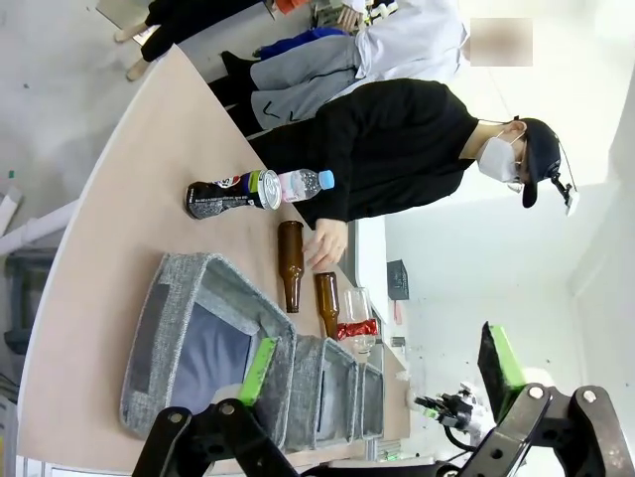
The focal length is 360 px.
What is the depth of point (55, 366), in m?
0.269
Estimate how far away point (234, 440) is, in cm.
8.5
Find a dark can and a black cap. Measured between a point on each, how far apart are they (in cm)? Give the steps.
Dark can: at (256, 188), depth: about 46.2 cm
Black cap: at (543, 143), depth: about 77.0 cm
Gap across the image: about 68.2 cm
Depth gap = 77.0 - 46.2 = 30.8 cm
Straight-line distance = sqrt(gap across the image^2 + depth gap^2) = sqrt(68.2^2 + 30.8^2) = 74.8 cm
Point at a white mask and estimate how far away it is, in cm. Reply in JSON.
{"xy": [497, 158], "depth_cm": 83.3}
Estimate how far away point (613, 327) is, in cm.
237.2
